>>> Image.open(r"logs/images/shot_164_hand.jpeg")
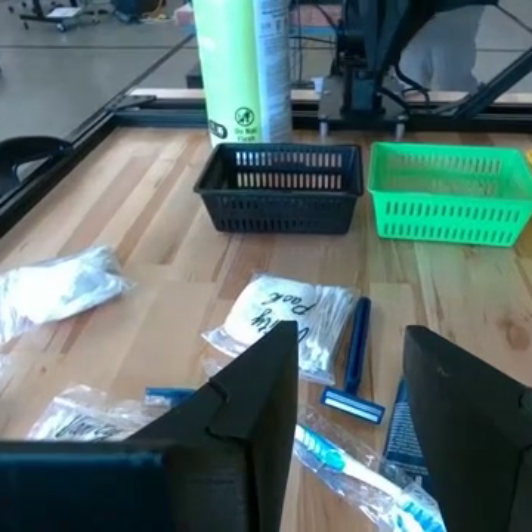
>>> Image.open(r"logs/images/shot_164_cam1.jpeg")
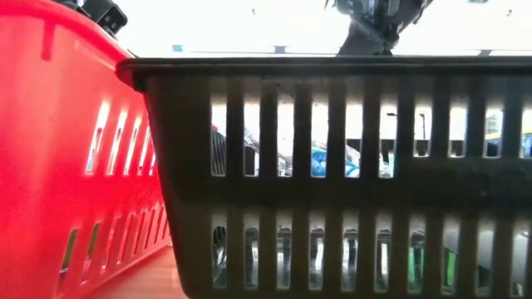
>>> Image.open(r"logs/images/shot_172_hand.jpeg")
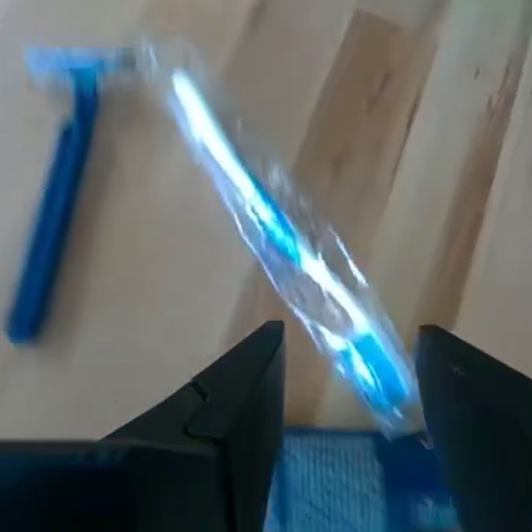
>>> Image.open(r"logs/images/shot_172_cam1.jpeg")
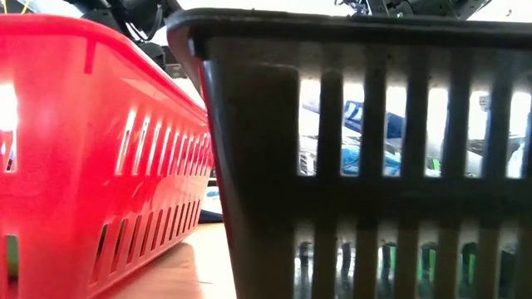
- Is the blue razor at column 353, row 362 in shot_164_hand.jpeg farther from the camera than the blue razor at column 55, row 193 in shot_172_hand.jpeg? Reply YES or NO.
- YES
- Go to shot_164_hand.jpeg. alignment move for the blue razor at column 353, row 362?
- right: 0.021 m and down: 0.120 m
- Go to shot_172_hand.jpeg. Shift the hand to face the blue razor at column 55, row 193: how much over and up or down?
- left: 0.108 m and up: 0.021 m
